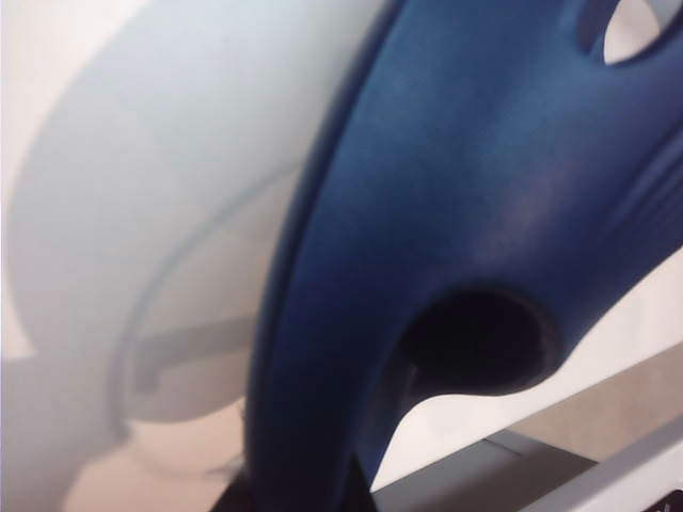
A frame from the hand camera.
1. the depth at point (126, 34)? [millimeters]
164 millimetres
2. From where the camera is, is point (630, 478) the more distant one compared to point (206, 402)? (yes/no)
yes
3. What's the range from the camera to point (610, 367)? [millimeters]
291 millimetres
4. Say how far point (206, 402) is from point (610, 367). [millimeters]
236 millimetres
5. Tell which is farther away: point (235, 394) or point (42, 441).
point (235, 394)
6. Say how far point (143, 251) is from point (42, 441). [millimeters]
69 millimetres
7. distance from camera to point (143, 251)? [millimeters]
170 millimetres
